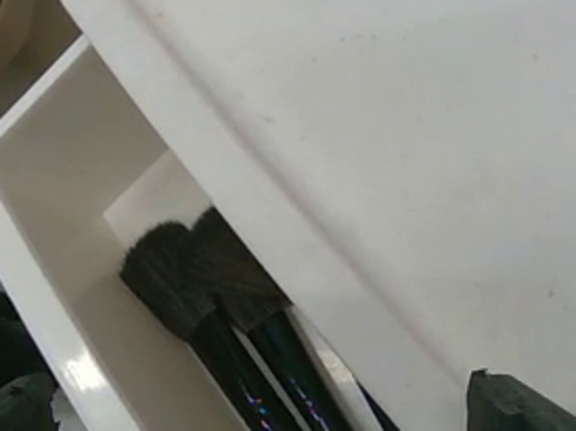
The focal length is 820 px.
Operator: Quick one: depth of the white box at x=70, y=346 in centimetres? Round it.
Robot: 23 cm.
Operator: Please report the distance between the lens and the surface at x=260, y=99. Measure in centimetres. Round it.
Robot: 21 cm.
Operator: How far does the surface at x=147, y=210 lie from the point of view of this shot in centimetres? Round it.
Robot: 31 cm.
